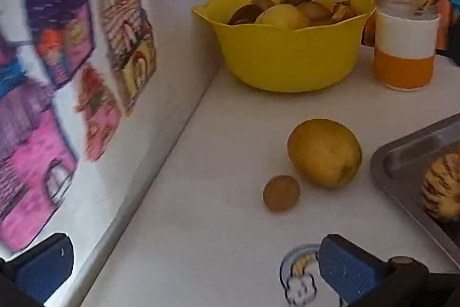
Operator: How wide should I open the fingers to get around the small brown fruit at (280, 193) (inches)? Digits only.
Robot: 1.1
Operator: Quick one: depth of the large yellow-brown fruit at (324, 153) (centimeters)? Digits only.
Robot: 27.2
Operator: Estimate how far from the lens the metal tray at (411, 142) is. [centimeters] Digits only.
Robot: 30.5
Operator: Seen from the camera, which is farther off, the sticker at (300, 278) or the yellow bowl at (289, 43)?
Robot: yellow bowl
